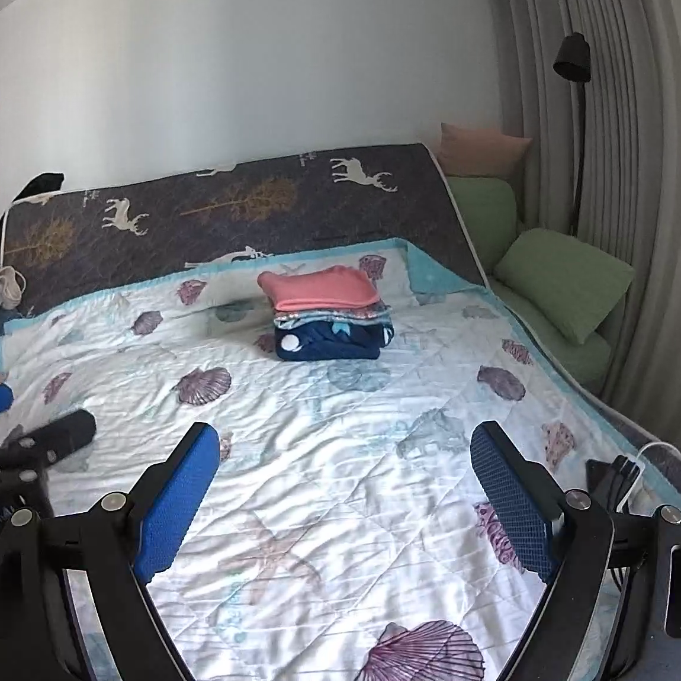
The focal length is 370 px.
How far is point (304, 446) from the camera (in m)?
0.455
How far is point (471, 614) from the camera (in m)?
0.243
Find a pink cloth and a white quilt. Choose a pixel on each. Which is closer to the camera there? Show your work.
Pink cloth: pixel (341, 286), depth ≈ 65.4 cm
White quilt: pixel (344, 516), depth ≈ 35.8 cm
Depths: 35.8 < 65.4
Closer: white quilt
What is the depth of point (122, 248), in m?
1.162
